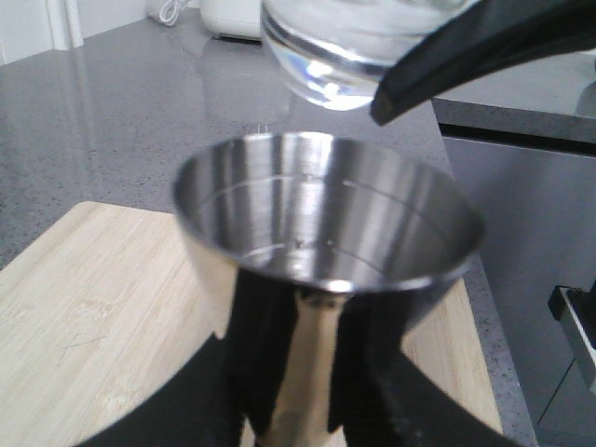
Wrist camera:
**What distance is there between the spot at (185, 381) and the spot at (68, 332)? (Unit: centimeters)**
Estimated: 19.3 centimeters.

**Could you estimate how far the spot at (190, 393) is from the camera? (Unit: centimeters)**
Roughly 7.0 centimeters.

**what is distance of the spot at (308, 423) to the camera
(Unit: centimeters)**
9.2 centimeters or so.

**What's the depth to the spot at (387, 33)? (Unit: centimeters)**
Somewhere near 9.2 centimeters.

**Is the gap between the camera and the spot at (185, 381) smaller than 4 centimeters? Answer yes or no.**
no

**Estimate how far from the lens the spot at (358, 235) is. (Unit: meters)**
The camera is 0.122 meters from the spot at (358, 235).

